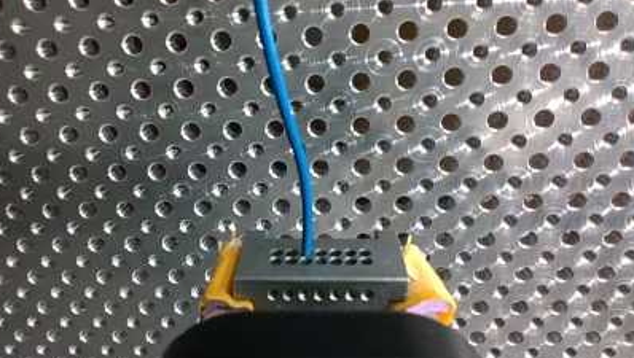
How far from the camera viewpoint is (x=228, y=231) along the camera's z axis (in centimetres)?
24.6

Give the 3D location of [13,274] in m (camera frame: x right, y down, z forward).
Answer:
(-0.168, 0.053, 0.264)

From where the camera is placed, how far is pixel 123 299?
26.6cm

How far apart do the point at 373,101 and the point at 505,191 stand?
3.03 inches

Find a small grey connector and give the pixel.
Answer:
(324, 266)

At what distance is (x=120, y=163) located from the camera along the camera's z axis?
0.236 meters

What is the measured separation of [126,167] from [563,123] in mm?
205

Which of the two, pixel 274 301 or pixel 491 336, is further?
pixel 491 336

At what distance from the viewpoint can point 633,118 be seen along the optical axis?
0.216 metres

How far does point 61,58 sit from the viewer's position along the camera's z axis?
0.718ft

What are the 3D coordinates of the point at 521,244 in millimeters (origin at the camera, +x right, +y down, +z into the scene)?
(102, 33, 239)

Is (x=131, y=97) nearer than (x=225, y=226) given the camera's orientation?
Yes

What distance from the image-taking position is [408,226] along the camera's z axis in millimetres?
239

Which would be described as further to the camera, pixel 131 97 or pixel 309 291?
pixel 131 97

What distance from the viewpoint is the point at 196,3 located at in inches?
8.15

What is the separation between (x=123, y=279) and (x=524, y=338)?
22.0cm

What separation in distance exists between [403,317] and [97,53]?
19.6cm

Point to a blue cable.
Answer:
[287, 123]

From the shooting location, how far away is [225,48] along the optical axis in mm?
216
